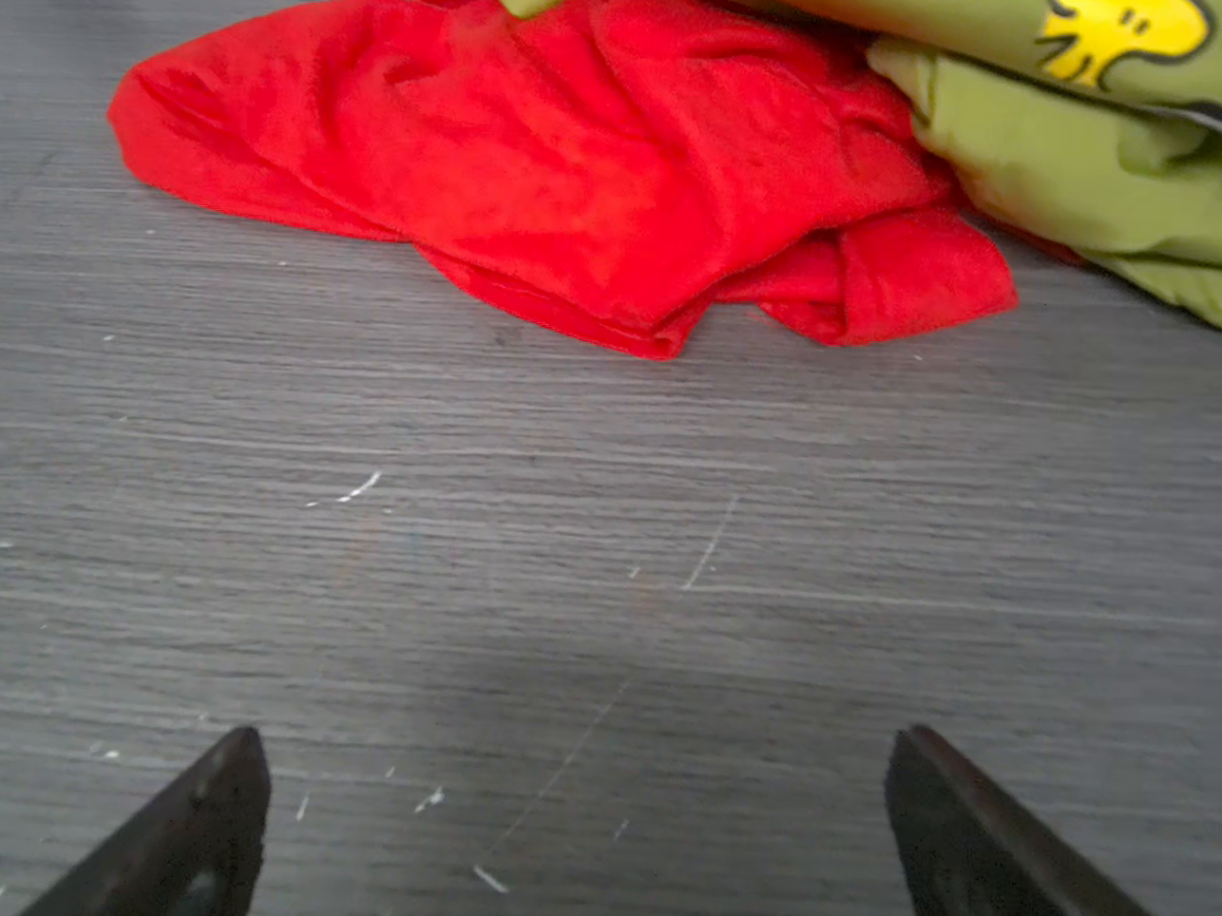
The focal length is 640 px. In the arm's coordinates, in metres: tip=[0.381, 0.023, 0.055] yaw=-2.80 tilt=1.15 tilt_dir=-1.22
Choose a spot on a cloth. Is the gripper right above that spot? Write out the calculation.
Cloth: at (551, 143)
Spot straight below the gripper: (586, 807)
Error right in the picture ≈ -0.008 m
Error up in the picture ≈ 0.167 m
Picture right, in the arm's axes = (cos(yaw), sin(yaw)) = (cos(-2.80), sin(-2.80)) = (-0.942, -0.335)
Picture up, in the arm's axes = (-sin(yaw), cos(yaw)) = (0.335, -0.942)
Move = error right × picture right + error up × picture up = -0.008 × (-0.942, -0.335) + 0.167 × (0.335, -0.942) = (0.063, -0.155) m
New position = tip + move = (0.381, 0.023) + (0.063, -0.155) = (0.444, -0.132) m
Distance to move = √(0.063² + (-0.155)²) = 0.167 m
Lined up (within 0.02 m)? 0.167 ≥ 0.02, so no
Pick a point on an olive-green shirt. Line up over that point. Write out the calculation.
Olive-green shirt: at (1193, 143)
Spot straight below the gripper: (586, 807)
Error right in the picture ≈ 0.158 m
Error up in the picture ≈ 0.125 m
Picture right, in the arm's axes = (cos(yaw), sin(yaw)) = (cos(-2.80), sin(-2.80)) = (-0.942, -0.335)
Picture up, in the arm's axes = (-sin(yaw), cos(yaw)) = (0.335, -0.942)
Move = error right × picture right + error up × picture up = 0.158 × (-0.942, -0.335) + 0.125 × (0.335, -0.942) = (-0.107, -0.171) m
New position = tip + move = (0.381, 0.023) + (-0.107, -0.171) = (0.274, -0.148) m
Distance to move = √((-0.107)² + (-0.171)²) = 0.202 m
Lined up before moving (within 0.02 m)? 0.202 ≥ 0.02, so no
